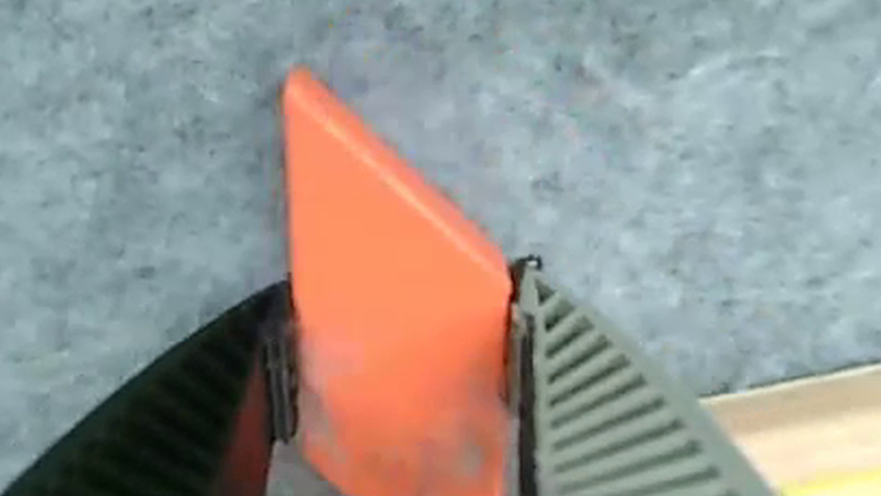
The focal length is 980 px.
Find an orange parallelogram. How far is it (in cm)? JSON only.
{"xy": [399, 288], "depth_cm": 11.7}
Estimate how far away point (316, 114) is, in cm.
11.1
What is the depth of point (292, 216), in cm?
11.7
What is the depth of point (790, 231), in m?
0.120
